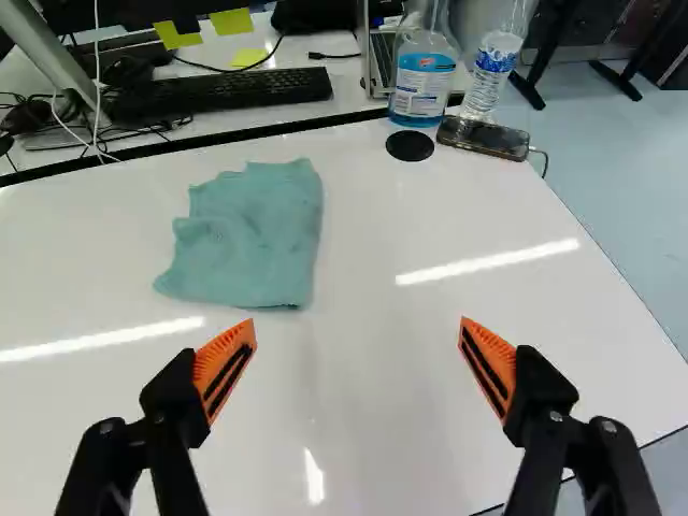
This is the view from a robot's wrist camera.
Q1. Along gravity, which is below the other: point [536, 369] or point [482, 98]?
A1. Point [482, 98]

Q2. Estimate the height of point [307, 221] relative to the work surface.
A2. 16 mm

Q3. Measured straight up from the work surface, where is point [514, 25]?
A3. 156 mm

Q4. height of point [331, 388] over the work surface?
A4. 0 mm

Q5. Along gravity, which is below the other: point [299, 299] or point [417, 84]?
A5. Point [299, 299]

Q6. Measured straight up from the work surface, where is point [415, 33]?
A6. 142 mm

